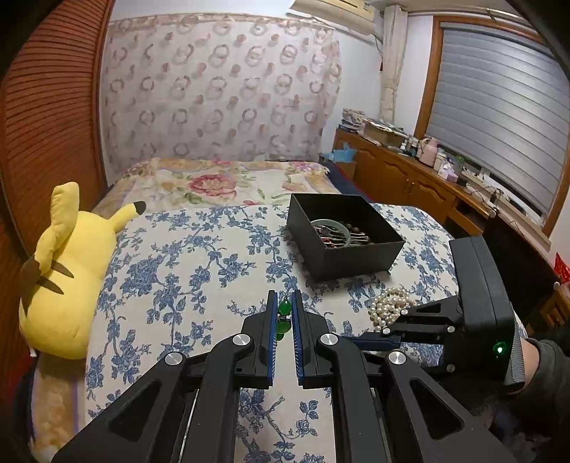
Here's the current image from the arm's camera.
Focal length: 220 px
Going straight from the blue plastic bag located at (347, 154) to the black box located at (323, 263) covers 193cm.
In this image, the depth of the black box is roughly 24cm.
